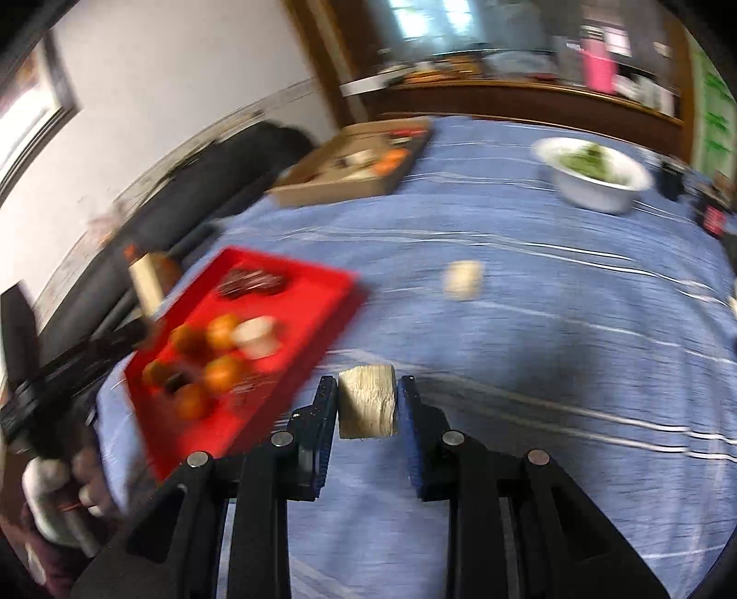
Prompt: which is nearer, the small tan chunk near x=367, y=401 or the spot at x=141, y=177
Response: That's the small tan chunk near x=367, y=401.

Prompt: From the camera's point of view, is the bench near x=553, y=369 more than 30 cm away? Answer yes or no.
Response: no

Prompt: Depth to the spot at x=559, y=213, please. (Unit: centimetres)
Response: 23.7 cm from the camera.

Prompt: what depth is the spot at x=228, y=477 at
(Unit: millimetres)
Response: I'd estimate 64 mm.

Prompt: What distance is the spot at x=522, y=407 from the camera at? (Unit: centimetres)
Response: The spot at x=522, y=407 sits about 14.5 cm away.

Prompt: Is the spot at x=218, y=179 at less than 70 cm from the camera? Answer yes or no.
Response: no

